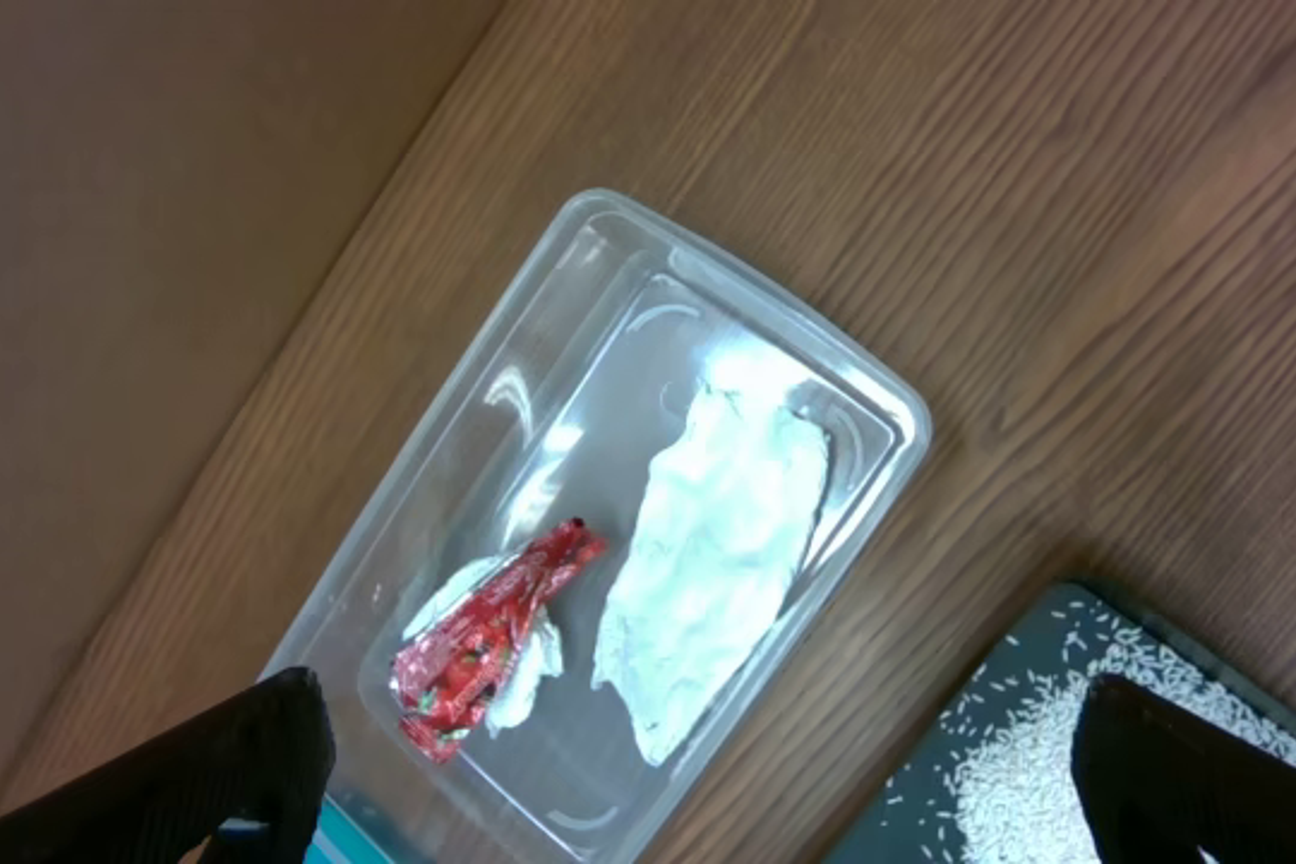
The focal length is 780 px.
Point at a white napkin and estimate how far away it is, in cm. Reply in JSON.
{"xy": [706, 565], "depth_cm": 40.2}
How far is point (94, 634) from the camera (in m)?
0.53
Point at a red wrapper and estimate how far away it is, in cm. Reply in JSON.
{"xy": [493, 634], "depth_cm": 40.0}
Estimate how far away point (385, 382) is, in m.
0.48
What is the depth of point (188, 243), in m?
0.41
